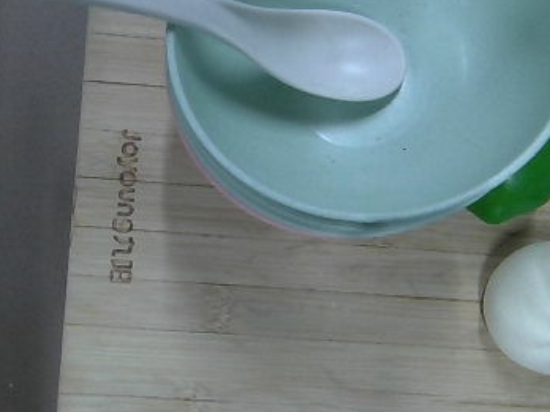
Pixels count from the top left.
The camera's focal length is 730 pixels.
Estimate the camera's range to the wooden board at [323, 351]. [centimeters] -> The depth is 34.6 centimeters.
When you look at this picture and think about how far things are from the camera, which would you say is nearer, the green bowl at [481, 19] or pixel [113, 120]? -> It's the green bowl at [481, 19].
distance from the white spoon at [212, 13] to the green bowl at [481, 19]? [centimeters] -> Just about 10.3 centimeters.
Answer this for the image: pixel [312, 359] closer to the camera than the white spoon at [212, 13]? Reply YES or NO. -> NO
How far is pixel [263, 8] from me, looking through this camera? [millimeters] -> I'd say 271 millimeters.
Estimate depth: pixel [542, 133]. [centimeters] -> 23.6 centimeters.
